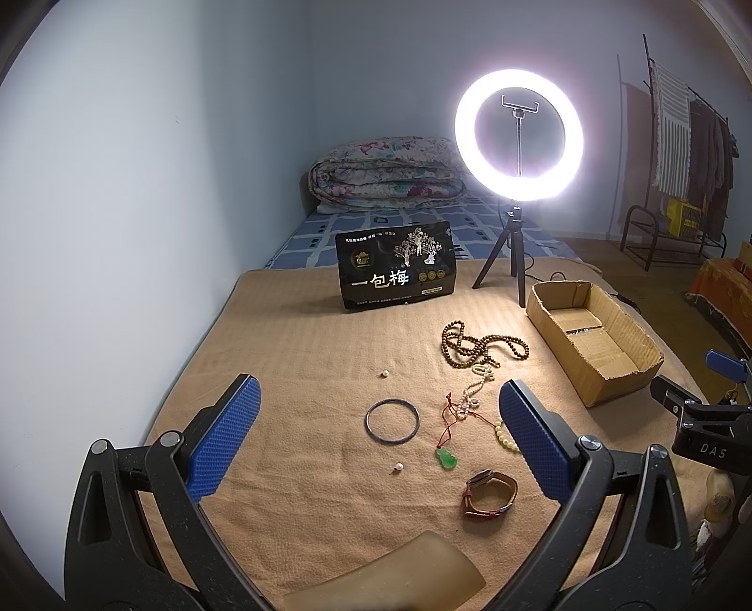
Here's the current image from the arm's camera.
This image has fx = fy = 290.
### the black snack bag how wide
15.1 centimeters.

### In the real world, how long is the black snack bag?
23.5 centimeters.

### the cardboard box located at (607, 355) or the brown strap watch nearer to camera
The brown strap watch.

